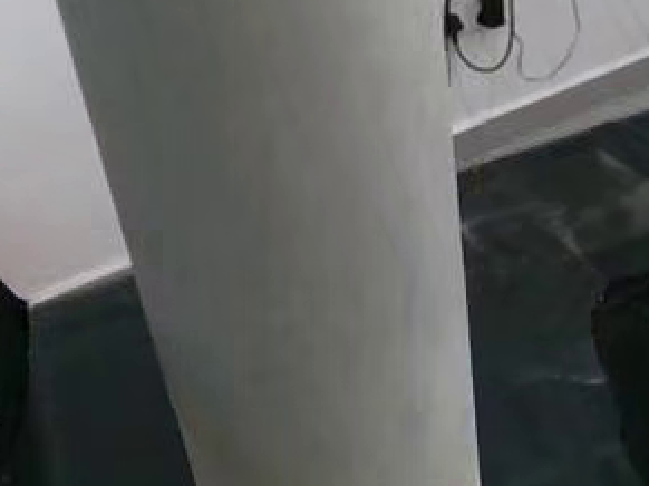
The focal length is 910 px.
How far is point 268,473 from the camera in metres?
0.095

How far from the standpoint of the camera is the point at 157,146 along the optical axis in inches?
3.20

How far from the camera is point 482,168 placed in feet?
1.351

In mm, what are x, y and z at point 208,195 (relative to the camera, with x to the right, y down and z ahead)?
(-10, -4, 82)

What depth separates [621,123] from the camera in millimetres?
431

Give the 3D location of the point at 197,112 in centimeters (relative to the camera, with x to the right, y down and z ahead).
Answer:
(-1.1, -1.1, 7.6)

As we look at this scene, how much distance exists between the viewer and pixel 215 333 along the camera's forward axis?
0.293 ft

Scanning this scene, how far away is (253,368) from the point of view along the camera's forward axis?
89 mm

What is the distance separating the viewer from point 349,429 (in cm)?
9.2

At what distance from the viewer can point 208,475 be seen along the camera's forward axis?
0.328 ft

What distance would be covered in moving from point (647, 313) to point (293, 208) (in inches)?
1.50

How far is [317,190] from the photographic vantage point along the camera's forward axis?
8.1cm

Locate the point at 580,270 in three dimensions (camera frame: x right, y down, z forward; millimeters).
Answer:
(94, 10, 348)

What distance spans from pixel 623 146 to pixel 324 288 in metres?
0.360
